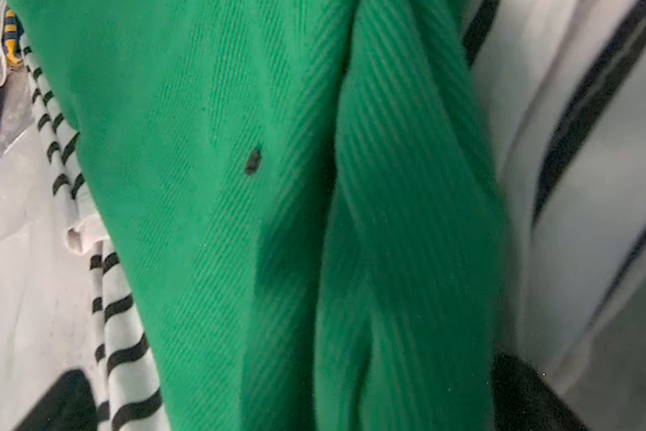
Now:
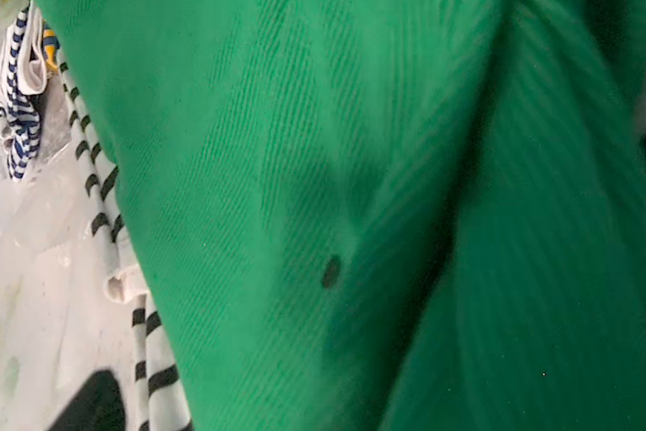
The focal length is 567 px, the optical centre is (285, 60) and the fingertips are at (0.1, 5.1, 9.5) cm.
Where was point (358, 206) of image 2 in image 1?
[277, 103]
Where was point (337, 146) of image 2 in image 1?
[263, 63]
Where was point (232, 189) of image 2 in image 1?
[181, 125]
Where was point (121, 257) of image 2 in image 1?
[80, 210]
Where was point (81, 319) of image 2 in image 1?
[36, 295]
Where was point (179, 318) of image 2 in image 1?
[134, 244]
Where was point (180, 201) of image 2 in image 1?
[136, 146]
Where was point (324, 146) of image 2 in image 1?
[254, 66]
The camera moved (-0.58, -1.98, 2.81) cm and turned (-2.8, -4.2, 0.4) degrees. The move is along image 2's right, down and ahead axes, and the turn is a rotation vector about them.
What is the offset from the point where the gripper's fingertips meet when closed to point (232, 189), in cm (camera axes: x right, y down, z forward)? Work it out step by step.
In image 1: (181, 125)
Lens distortion: small
Without the rotation = (181, 125) rotated by (2.8, 4.2, -0.4) degrees = (224, 97)
Parallax in y = 97 − 189 = -92 px
Pixels from centre = 97 − 60 = 37 px
Depth = (focal length × move down − pixels from centre × move ahead) / parallax = (567 × (-1.98) − 37 × 2.81) / (-92) = (-1122.66 − 103.97) / (-92) = -1226.63 / (-92) = 13.3 cm
Right of the camera ≈ -1.2 cm
Down from the camera ≈ 2.8 cm
From the fingertips = (right, down, depth) − fingertips = (-1.2, 2.8, 13.3) − (0.1, 5.1, 9.5) = (-1.3, -2.3, 3.8) cm
Between the fingers? no
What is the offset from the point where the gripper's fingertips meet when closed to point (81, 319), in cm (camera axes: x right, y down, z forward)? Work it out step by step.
In image 1: (36, 295)
Lens distortion: small
Without the rotation = (36, 295) rotated by (2.8, 4.2, -0.4) degrees = (90, 259)
Parallax in y = 259 − 319 = -60 px
Pixels from centre = 259 − 60 = 199 px
Depth = (focal length × move down − pixels from centre × move ahead) / parallax = (567 × (-1.98) − 199 × 2.81) / (-60) = (-1122.66 − 559.19) / (-60) = -1681.85 / (-60) = 28.0 cm
Right of the camera ≈ -10.1 cm
Down from the camera ≈ 11.9 cm
From the fingertips = (right, down, depth) − fingertips = (-10.1, 11.9, 28.0) − (0.1, 5.1, 9.5) = (-10.2, 6.8, 18.5) cm
Between the fingers? no
